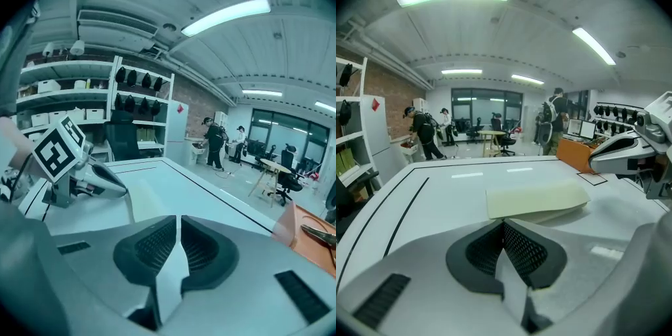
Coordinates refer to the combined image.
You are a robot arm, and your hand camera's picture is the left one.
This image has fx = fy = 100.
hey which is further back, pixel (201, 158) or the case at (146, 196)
Pixel (201, 158)
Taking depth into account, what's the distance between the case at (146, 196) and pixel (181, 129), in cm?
211 centimetres
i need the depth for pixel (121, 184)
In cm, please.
22 centimetres
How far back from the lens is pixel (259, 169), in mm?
2989 millimetres
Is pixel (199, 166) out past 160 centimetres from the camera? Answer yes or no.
Yes
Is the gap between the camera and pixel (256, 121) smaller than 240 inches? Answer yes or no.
Yes
